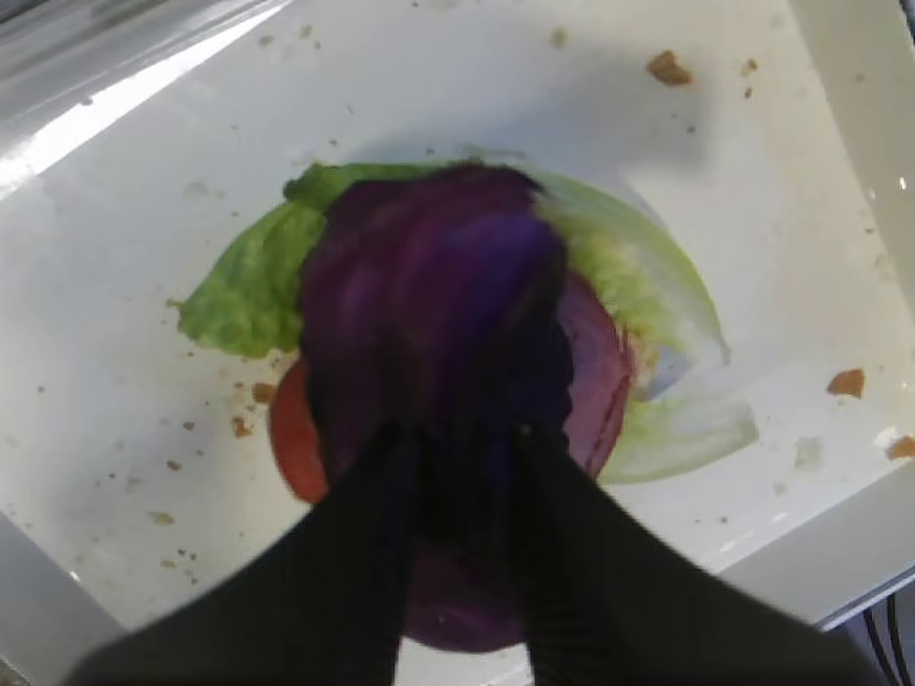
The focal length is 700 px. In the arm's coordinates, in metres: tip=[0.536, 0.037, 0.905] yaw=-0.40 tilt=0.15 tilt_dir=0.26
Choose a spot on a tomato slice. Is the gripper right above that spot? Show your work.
Tomato slice: pixel (293, 435)
Going straight down, the gripper lands at: (464, 472)
Error right in the image ≈ -0.033 m
Error up in the image ≈ -0.007 m (measured in the arm's xy plane; from this camera angle, the point appears above the landing spot)
Image right, in the arm's axes = (cos(yaw), sin(yaw)) = (cos(-0.40), sin(-0.40)) = (0.921, -0.389)
Image up, in the arm's axes = (-sin(yaw), cos(yaw)) = (0.389, 0.921)
Move = error right × image right + error up × image up = -0.033 × (0.921, -0.389) + (-0.007) × (0.389, 0.921) = (-0.033, 0.006) m
Target = tip + move = (0.536, 0.037) + (-0.033, 0.006) = (0.503, 0.043) m
Distance to move = √((-0.033)² + 0.006²) = 0.034 m
Lined up (within 0.02 m)? 0.034 ≥ 0.02, so no
